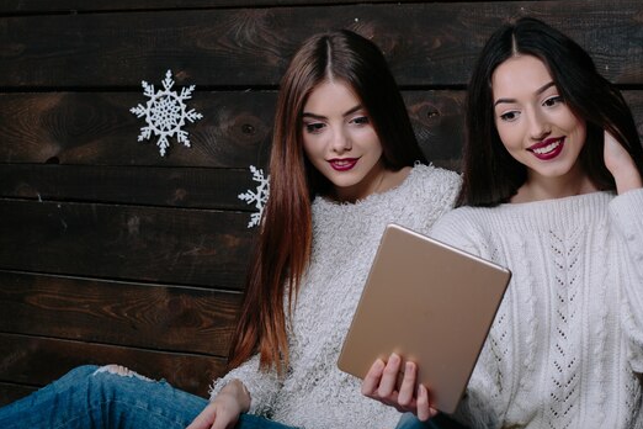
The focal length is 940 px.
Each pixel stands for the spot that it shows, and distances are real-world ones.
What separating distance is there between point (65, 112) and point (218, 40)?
45 cm

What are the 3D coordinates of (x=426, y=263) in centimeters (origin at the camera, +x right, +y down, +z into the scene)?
(12, 6, 109)

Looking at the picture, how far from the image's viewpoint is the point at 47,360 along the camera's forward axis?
2.37 m

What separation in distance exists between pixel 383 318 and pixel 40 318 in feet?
4.81

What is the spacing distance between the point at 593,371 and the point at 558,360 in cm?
5

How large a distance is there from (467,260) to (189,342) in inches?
49.3

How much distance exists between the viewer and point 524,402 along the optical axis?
133cm

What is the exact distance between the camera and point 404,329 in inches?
44.7

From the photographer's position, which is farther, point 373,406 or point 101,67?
point 101,67

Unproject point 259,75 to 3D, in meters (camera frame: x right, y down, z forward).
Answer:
(-0.14, -0.31, 2.08)

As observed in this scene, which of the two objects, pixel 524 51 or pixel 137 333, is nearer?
pixel 524 51

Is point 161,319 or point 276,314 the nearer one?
point 276,314

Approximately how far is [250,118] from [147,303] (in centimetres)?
52

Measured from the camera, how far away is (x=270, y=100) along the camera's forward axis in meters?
2.08

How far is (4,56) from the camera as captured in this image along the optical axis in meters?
2.35

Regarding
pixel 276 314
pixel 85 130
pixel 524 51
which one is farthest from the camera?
pixel 85 130

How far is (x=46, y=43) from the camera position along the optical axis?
2305 millimetres

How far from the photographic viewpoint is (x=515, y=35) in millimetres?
1369

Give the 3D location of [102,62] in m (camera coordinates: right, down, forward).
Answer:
(-0.52, -0.36, 2.24)

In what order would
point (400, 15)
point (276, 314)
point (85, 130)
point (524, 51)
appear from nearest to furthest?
point (524, 51), point (276, 314), point (400, 15), point (85, 130)

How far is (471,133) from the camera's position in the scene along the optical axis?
1.43 metres

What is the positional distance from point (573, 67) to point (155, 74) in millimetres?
1142

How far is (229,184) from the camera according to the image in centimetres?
213
